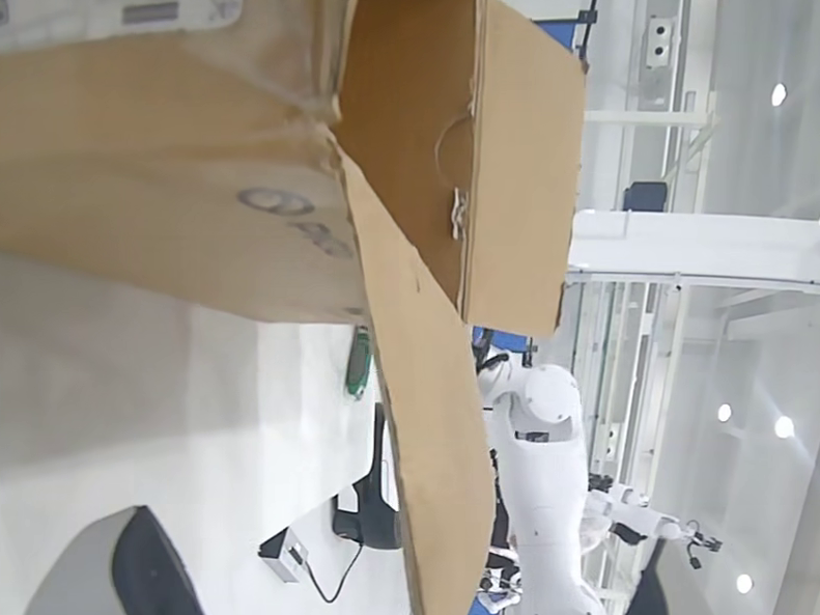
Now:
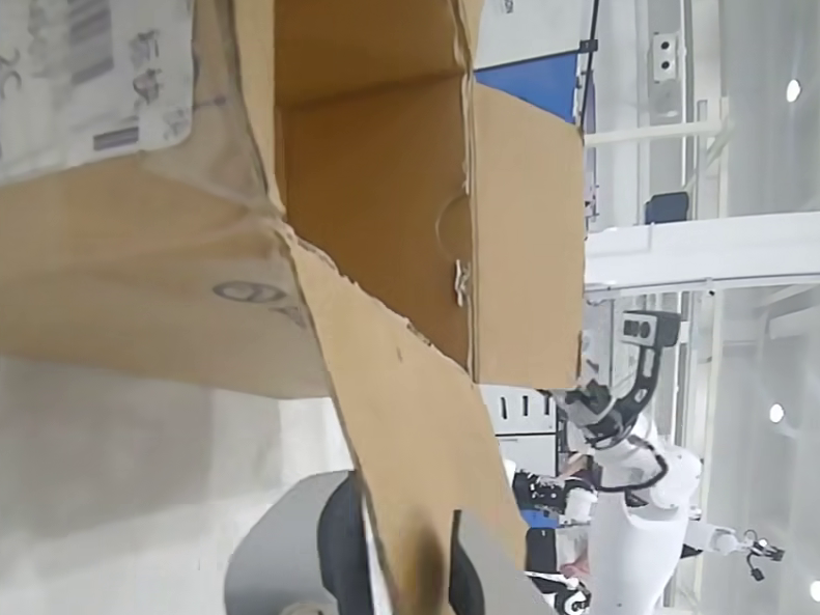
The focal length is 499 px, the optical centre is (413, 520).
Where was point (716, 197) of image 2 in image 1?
[693, 192]
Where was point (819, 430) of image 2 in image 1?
[762, 433]
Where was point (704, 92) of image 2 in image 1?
[693, 84]
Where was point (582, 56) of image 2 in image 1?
[579, 27]
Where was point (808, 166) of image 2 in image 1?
[783, 172]
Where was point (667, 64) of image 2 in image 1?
[660, 50]
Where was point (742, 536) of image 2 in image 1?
[685, 526]
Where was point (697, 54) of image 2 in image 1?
[690, 43]
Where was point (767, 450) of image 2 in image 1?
[712, 447]
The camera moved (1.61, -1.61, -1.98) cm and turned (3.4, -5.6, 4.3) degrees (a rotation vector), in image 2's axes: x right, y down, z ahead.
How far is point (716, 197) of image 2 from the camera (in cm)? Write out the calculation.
In image 1: (693, 192)
Lens distortion: too large to triangulate
Estimated depth ~ 524.1 cm
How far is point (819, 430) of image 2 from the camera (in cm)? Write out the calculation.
In image 1: (762, 433)
Lens distortion: too large to triangulate
Estimated depth ~ 534.6 cm
